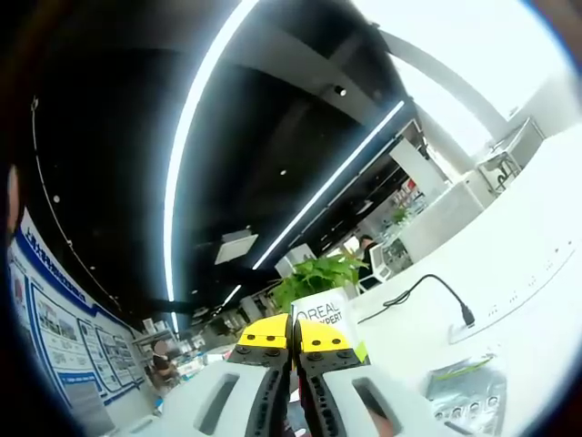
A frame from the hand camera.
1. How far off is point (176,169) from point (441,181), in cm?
534.0 centimetres
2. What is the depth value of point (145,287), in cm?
320.5 centimetres
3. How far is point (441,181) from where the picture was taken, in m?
3.889 metres
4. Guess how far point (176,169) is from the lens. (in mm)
1628 millimetres
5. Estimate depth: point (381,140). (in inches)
156.3 inches
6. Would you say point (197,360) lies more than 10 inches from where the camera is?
yes
